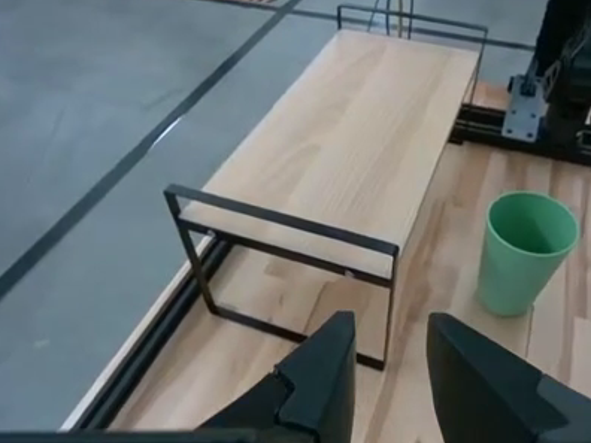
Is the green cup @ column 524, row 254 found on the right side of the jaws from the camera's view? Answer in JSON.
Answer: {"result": true}
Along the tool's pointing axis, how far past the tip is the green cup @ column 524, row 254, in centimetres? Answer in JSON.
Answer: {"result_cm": 31.7}
